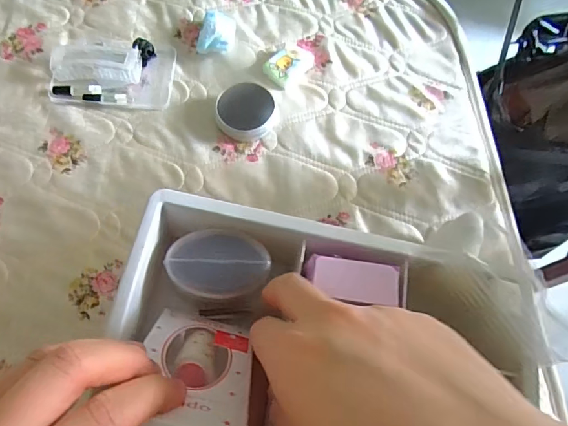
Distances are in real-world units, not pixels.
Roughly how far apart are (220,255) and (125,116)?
0.40 metres

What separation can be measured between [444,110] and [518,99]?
18.41 inches

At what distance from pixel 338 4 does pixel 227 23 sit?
190 mm

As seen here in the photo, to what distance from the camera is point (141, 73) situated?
0.62 meters

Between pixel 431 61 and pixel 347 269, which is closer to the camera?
pixel 347 269

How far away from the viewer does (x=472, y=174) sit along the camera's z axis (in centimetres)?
61.9

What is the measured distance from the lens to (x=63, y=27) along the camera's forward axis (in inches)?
25.23

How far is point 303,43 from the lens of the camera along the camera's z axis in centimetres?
68.4

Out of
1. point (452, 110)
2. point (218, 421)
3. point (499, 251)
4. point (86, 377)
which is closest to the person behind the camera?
point (86, 377)

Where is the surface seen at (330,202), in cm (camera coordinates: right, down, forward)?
(5.6, -1.4, 57.2)

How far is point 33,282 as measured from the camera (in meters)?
0.49

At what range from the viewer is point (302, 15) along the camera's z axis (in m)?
0.71

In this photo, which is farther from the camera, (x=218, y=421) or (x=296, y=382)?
(x=218, y=421)

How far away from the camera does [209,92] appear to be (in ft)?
2.07

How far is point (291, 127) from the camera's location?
0.62 m

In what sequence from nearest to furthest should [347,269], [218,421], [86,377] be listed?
[86,377]
[218,421]
[347,269]

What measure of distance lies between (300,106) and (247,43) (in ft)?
0.46

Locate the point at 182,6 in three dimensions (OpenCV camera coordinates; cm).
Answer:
(-16.5, -33.5, 68.0)

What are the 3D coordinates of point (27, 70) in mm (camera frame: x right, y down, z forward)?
(-385, -214, 602)

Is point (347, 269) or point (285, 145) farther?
point (285, 145)

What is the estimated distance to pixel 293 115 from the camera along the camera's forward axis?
62.4cm

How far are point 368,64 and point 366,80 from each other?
0.03m

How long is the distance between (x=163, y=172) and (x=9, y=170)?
20.8 centimetres
